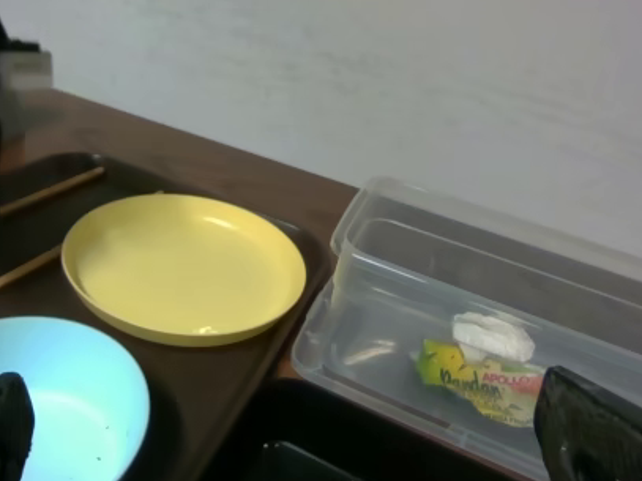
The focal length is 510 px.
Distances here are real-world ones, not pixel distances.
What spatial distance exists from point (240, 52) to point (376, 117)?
0.177 meters

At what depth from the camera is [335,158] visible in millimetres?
615

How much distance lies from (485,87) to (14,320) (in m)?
0.478

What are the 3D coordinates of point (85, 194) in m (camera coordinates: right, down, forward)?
(-0.220, -0.043, 0.459)

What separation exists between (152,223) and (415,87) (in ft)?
1.034

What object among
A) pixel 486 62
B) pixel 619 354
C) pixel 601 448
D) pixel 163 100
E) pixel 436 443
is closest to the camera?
pixel 601 448

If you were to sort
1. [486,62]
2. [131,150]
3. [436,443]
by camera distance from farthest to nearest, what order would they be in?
[131,150], [486,62], [436,443]

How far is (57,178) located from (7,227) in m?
0.095

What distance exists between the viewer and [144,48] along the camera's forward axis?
2.033 feet

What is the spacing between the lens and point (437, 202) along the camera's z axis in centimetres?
37.5

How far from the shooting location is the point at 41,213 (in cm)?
41.8

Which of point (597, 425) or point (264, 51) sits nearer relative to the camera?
point (597, 425)

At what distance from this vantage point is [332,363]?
0.347m

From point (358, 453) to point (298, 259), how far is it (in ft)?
0.554

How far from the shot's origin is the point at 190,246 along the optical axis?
425 millimetres

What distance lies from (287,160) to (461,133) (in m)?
0.204

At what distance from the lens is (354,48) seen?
55.7 centimetres

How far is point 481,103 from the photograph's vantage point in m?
0.548

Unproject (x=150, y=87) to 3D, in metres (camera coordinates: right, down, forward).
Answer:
(-0.220, -0.198, 0.640)

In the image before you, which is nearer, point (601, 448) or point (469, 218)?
point (601, 448)

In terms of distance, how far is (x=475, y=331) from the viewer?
0.362 metres

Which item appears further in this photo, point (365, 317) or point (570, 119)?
point (570, 119)

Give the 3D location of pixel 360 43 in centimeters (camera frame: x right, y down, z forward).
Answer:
(4.2, -21.3, 55.4)
